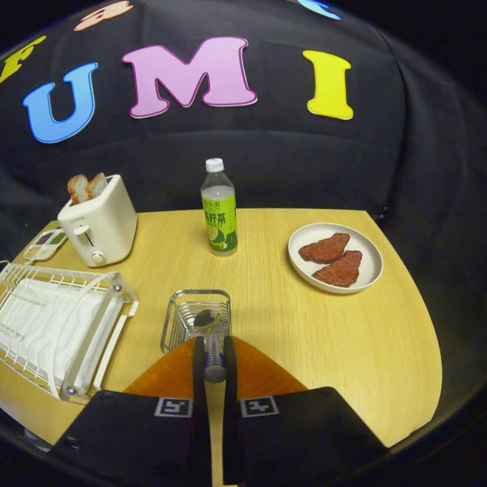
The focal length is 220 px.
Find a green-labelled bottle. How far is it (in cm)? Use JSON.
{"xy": [220, 213], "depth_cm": 37.6}
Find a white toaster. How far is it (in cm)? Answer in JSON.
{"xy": [101, 223], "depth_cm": 39.1}
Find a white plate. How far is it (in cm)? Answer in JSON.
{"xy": [368, 252], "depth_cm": 38.3}
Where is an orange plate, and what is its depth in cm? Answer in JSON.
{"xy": [266, 380], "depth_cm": 8.4}
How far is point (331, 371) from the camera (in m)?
0.233
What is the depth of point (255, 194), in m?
0.666
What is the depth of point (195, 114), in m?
0.487
